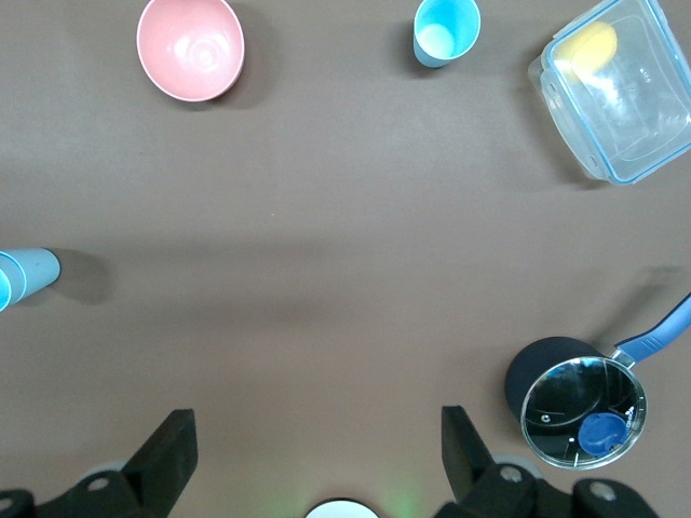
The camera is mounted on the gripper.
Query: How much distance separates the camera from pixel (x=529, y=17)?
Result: The depth is 54.6 cm.
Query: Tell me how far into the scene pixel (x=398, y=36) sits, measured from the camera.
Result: Maybe 55.4 cm.
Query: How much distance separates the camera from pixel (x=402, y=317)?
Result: About 63.3 cm.
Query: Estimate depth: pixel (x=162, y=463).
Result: Somewhere near 12.2 cm.
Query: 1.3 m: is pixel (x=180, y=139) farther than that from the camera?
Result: No.
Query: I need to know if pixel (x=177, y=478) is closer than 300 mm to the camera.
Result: Yes.
